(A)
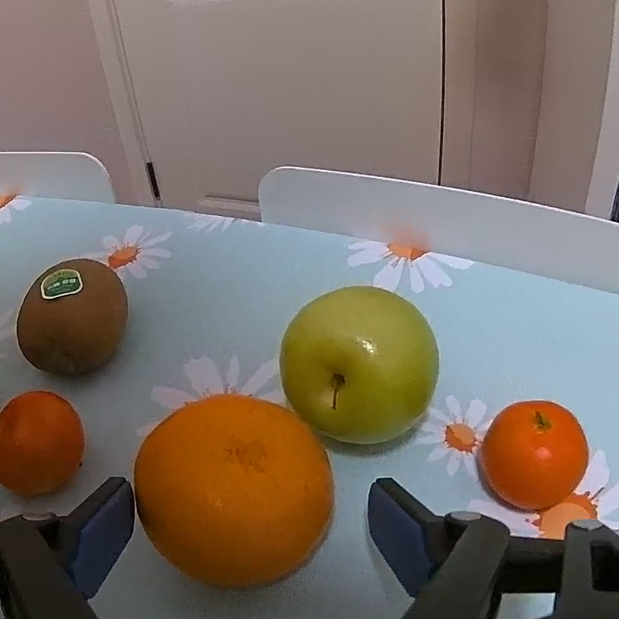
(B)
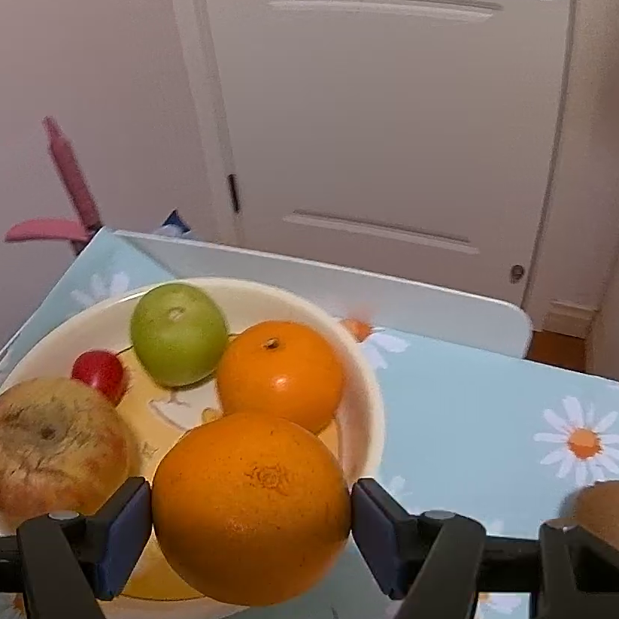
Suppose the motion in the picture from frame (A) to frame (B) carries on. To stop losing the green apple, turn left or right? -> left
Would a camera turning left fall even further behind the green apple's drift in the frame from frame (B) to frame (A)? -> yes
